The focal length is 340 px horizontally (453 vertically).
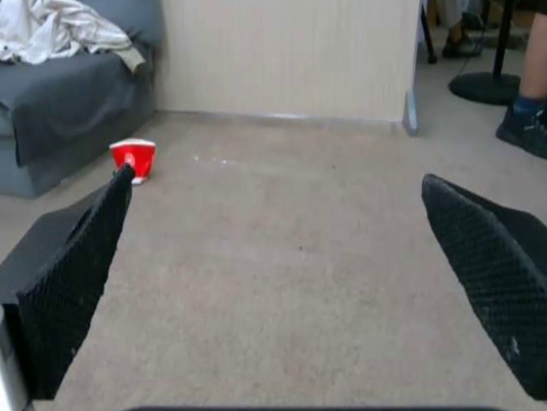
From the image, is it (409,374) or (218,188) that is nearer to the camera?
(409,374)

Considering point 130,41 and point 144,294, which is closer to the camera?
point 144,294

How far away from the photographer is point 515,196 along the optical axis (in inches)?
39.21

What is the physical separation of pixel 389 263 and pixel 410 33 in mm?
854

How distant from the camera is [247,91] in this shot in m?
1.529

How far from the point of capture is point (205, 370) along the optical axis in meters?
0.586

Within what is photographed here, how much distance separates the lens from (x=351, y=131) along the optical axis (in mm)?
1389

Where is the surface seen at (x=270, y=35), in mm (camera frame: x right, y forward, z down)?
(-17, 1428, -539)

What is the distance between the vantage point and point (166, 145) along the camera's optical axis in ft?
4.397

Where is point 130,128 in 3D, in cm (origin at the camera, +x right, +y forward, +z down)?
(-62.3, 143.4, -24.9)

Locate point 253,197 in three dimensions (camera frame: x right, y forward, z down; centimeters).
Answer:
(-6.1, 102.9, -1.8)

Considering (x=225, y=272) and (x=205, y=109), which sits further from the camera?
(x=205, y=109)

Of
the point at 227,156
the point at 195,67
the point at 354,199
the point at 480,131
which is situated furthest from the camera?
the point at 195,67

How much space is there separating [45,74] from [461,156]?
4.609 ft

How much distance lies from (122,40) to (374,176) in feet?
3.414

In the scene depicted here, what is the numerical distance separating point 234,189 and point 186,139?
0.427m

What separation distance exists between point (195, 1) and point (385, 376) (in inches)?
52.61

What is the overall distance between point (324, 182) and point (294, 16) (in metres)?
0.612

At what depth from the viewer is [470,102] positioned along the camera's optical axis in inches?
64.32

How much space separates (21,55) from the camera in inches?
45.13

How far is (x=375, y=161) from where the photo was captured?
3.887ft

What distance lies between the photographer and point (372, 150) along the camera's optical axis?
1.256 m

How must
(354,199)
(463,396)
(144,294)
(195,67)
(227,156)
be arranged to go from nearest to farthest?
(463,396) < (144,294) < (354,199) < (227,156) < (195,67)
